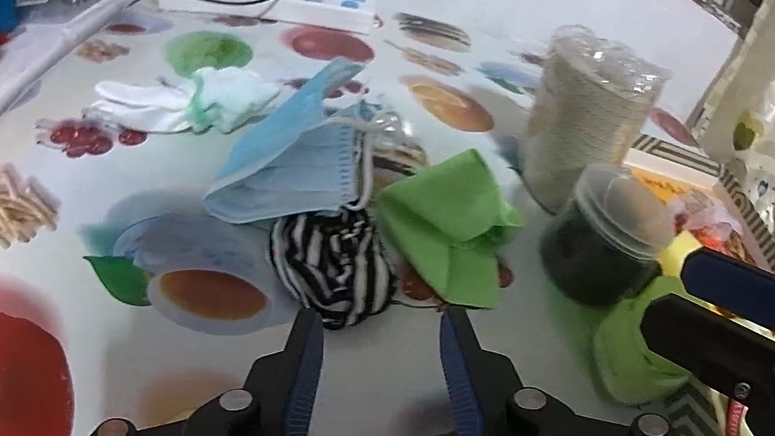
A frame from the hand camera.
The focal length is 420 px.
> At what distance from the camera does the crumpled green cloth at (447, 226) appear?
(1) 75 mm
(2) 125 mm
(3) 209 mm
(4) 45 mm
3
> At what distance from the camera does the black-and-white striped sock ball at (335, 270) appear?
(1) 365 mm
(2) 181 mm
2
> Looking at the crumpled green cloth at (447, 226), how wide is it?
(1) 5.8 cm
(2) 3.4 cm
1
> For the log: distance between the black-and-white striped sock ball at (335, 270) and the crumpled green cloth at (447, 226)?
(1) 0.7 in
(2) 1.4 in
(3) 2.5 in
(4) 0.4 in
3
